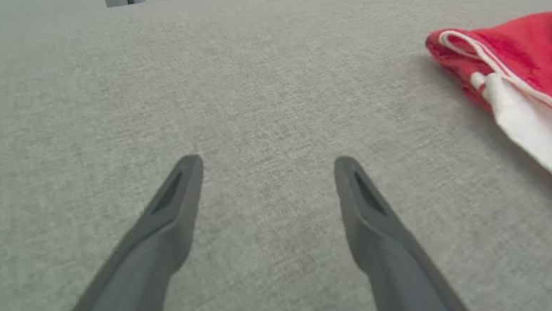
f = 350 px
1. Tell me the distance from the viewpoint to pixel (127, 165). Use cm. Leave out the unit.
13.7
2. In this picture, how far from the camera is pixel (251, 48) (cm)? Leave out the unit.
21.1
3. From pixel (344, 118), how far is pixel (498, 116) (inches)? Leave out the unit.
2.8
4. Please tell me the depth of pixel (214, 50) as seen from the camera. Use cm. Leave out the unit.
20.7
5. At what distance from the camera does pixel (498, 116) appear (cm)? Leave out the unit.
15.7
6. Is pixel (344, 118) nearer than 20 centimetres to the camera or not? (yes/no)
yes
